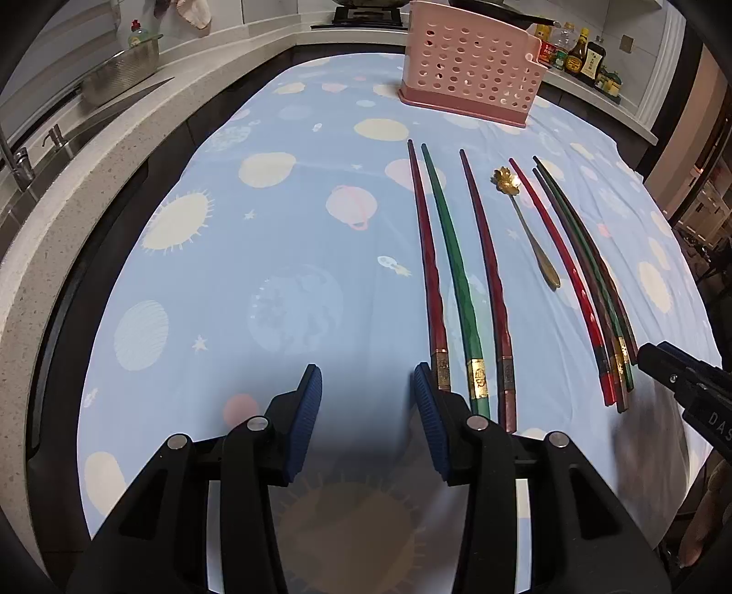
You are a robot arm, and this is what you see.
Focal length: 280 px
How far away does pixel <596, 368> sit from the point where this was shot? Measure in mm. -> 129
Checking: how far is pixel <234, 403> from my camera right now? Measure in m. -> 0.117
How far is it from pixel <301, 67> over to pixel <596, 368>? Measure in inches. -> 23.5
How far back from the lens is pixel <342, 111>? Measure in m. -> 0.265
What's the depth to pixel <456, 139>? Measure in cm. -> 24.5
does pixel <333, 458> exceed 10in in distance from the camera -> No
